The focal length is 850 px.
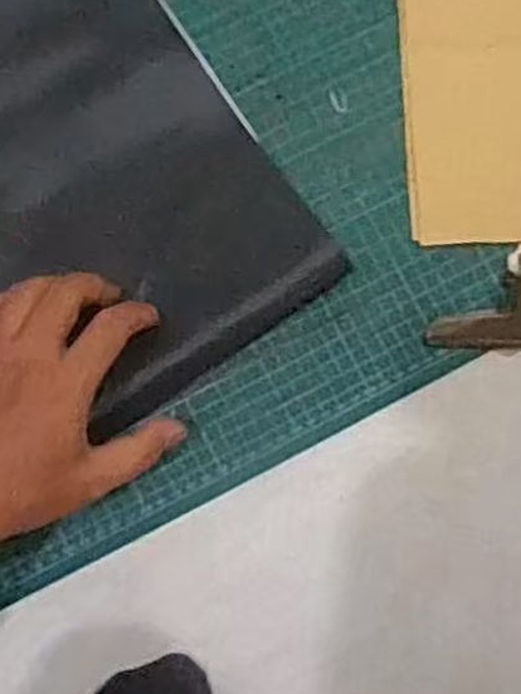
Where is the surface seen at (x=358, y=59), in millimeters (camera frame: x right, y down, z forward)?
(61, -181, 517)

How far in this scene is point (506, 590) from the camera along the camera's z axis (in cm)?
52.9

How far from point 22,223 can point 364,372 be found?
0.742ft

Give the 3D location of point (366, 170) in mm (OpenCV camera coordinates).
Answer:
(66, -110, 518)

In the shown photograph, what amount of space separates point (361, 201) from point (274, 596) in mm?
243

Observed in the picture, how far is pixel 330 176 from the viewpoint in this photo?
51.6cm

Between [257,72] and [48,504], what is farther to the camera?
[257,72]

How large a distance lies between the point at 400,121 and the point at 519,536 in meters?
0.263

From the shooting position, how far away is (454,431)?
1.729ft

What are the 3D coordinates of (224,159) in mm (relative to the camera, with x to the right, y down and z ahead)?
(-22, -116, 510)

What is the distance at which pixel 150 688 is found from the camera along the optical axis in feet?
1.685

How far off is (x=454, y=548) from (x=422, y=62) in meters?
0.297

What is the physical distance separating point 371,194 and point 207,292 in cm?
11.8

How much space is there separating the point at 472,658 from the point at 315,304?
0.230 meters

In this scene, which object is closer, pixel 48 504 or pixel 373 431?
pixel 48 504

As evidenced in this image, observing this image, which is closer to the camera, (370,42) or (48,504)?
(48,504)

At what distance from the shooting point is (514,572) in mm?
528

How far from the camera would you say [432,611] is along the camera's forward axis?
20.87 inches

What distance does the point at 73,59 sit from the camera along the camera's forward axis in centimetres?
50.4

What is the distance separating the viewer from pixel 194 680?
0.514m

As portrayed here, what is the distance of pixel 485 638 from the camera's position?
20.87 inches
